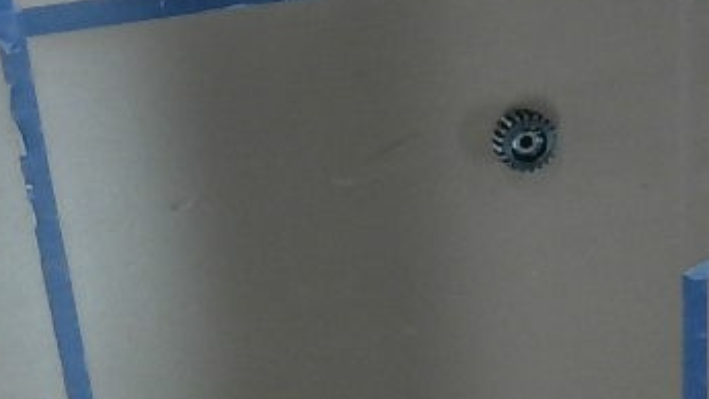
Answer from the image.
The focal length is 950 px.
(1) For my lab report, what is the width of the gear (cm)? Digits only.
Solution: 2
(2) For this image, determine the depth of the gear. Measure in cm. Digits only.
Solution: 35
